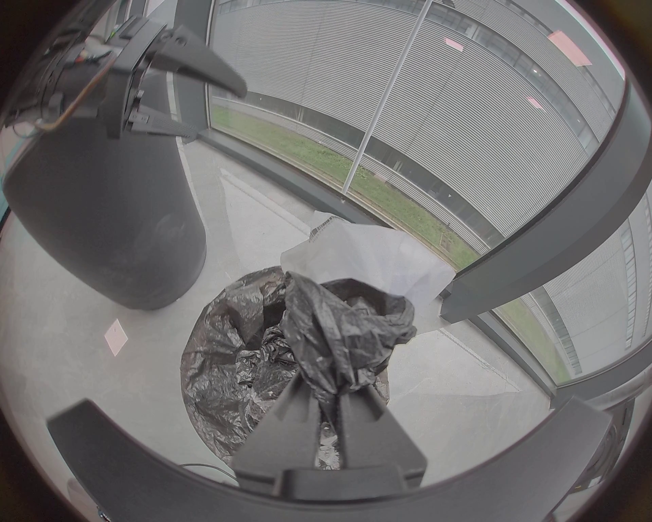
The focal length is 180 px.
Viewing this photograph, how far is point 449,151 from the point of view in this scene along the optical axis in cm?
35.9

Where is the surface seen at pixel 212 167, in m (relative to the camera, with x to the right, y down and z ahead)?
(-0.498, -0.415, 0.633)

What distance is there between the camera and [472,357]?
48.8 cm

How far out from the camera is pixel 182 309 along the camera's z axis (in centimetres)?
35.4

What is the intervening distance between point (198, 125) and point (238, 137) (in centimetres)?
29.2

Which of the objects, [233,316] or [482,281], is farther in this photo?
[482,281]

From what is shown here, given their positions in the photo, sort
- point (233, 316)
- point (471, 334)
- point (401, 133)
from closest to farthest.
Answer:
1. point (233, 316)
2. point (401, 133)
3. point (471, 334)

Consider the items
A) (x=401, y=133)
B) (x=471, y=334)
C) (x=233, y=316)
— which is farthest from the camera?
(x=471, y=334)

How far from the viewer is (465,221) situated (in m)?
0.452

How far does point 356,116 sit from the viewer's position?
16.70 inches

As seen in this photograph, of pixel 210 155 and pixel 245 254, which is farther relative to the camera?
pixel 210 155

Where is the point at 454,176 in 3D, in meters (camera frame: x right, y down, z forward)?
(0.358, -0.237, 0.393)

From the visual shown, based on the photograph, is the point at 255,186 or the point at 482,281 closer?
the point at 482,281

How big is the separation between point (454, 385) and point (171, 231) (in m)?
0.850

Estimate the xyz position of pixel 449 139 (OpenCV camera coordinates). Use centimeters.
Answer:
(31.7, -31.6, 33.9)

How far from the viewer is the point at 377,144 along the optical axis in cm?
45.3

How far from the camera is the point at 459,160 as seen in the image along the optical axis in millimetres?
358

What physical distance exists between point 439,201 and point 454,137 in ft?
0.622

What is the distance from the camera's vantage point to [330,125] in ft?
1.575

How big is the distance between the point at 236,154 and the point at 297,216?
446 millimetres

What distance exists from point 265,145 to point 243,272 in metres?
0.569

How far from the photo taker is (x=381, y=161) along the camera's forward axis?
0.485 meters

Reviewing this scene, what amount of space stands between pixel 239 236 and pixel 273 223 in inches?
4.64
